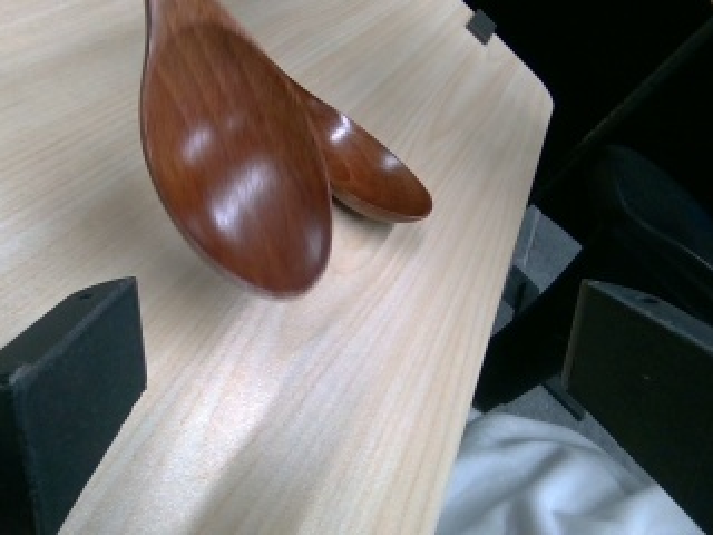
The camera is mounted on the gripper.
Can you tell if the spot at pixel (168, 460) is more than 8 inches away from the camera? No.
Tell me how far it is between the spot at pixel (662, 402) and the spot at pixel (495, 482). 19.2 centimetres.
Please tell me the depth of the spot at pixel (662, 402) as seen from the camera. 7.6 centimetres.
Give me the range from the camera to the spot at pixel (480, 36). 37.5 centimetres.
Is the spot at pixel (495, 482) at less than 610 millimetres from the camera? Yes.
